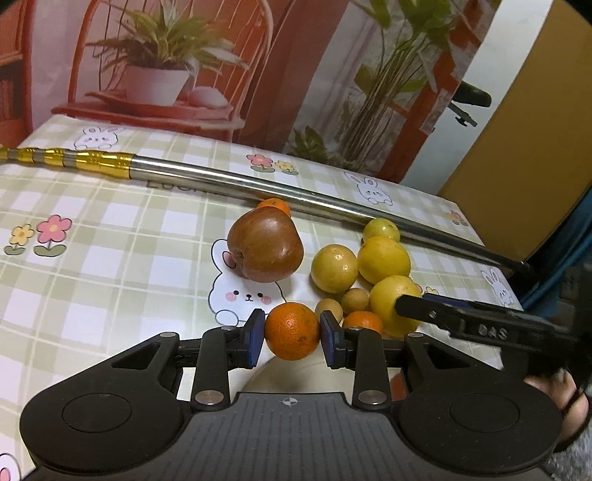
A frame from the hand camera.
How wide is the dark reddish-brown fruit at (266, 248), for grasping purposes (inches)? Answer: 2.3 in
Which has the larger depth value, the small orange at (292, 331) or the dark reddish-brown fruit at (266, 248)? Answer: the dark reddish-brown fruit
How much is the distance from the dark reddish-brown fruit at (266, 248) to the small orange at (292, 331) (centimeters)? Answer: 9.5 cm
